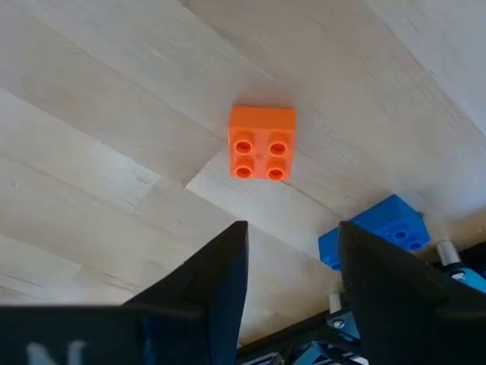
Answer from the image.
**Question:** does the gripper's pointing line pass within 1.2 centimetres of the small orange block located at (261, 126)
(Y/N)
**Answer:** N

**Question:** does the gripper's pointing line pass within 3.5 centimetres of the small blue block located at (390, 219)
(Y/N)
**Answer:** N

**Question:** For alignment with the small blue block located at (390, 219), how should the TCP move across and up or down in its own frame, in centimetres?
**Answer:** right by 7 centimetres and down by 4 centimetres

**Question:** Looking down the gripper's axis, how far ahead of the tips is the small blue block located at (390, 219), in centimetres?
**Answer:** 8 centimetres

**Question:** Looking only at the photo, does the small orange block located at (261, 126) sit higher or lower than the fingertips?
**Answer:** higher

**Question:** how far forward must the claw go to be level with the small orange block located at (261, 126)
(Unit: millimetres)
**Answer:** 60 millimetres

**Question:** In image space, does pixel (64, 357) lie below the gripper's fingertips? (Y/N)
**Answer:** Y

